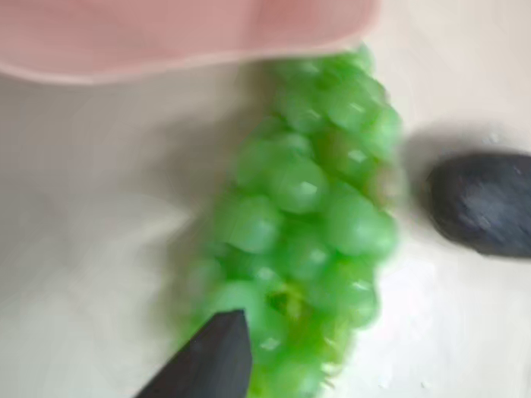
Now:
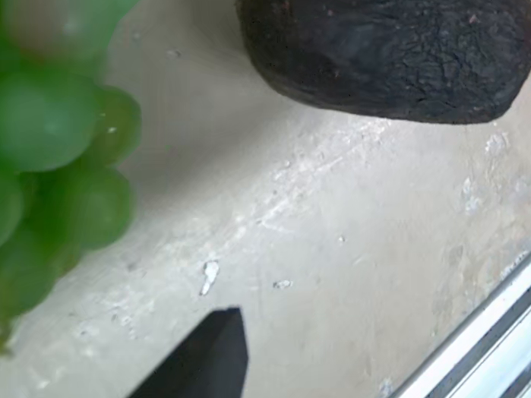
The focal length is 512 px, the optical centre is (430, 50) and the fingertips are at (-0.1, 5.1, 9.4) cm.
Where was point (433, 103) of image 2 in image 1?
out of view
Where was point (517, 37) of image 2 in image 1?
out of view
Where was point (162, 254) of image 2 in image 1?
[366, 355]
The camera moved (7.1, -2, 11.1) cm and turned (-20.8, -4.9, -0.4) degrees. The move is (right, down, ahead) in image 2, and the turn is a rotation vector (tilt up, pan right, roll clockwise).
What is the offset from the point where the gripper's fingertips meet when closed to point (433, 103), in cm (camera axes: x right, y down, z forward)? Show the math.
Same point in image 1: out of view, so can't triangulate
Depth by eye ≈ 14.7 cm
Right of the camera = (x − centre x) × depth ÷ focal length = (433 − 430) × 14.7 ÷ 512 = 0.1 cm
Down from the camera = (y − centre y) × depth ÷ focal length = (103 − 50) × 14.7 ÷ 512 = 1.5 cm
From the fingertips = (right, down, depth) − fingertips = (0.1, 1.5, 14.7) − (-0.1, 5.1, 9.4) = (0.2, -3.6, 5.3) cm
Between the fingers? no
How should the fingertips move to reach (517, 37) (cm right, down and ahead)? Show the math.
Same point in image 1: out of view, so can't triangulate
Depth by eye ≈ 15.3 cm
Right of the camera = (x − centre x) × depth ÷ focal length = (517 − 430) × 15.3 ÷ 512 = 2.6 cm
Down from the camera = (y − centre y) × depth ÷ focal length = (37 − 50) × 15.3 ÷ 512 = -0.4 cm
From the fingertips = (right, down, depth) − fingertips = (2.6, -0.4, 15.3) − (-0.1, 5.1, 9.4) = (2.7, -5.5, 5.9) cm
Between the fingers? no
